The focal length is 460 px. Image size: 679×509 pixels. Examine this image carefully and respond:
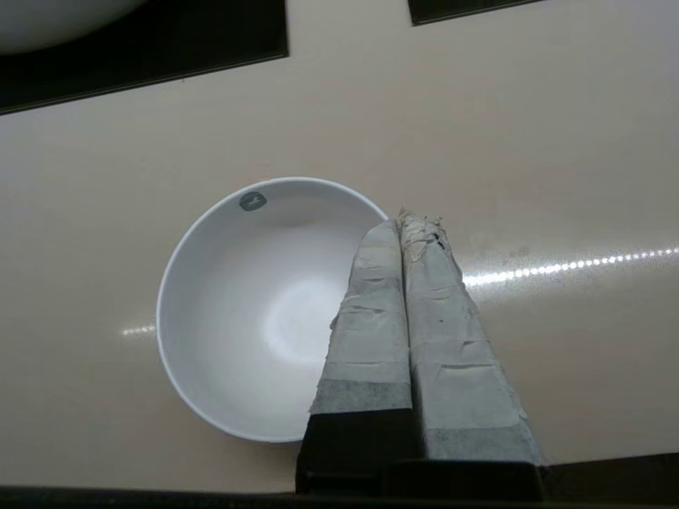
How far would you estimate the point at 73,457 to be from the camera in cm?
25.4

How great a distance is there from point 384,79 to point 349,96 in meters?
0.026

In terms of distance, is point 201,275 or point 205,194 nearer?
point 201,275

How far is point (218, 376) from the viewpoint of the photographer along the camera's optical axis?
0.212 meters

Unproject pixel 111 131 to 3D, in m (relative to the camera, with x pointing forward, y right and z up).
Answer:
(0.324, -0.159, 0.086)

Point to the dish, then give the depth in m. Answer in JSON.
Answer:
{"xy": [262, 310], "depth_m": 0.247}

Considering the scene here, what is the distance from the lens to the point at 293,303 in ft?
0.832

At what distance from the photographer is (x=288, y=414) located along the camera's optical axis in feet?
0.661

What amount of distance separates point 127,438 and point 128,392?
0.024 metres

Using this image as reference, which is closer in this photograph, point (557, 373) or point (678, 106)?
point (557, 373)

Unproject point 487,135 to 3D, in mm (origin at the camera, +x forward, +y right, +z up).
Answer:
(275, 91, 73)

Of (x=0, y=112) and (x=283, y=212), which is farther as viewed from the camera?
(x=0, y=112)

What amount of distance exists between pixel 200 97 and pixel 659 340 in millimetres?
313

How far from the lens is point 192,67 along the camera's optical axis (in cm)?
32.9

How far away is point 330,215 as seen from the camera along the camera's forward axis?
23.0 cm

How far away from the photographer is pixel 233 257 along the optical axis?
23.8 centimetres

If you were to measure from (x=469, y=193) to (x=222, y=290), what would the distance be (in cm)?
14.9

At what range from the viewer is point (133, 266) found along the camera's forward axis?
0.939ft
